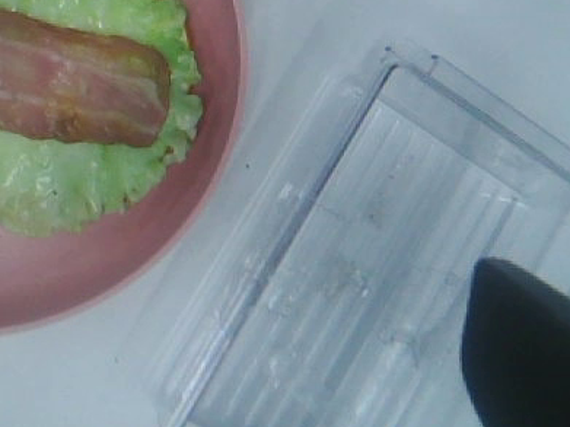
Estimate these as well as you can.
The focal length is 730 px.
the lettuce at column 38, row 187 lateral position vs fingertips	2 inches left.
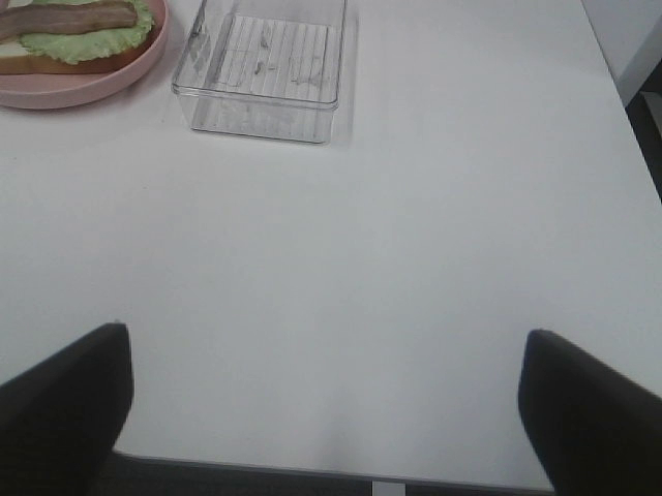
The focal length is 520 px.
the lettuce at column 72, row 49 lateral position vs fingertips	8 inches left.
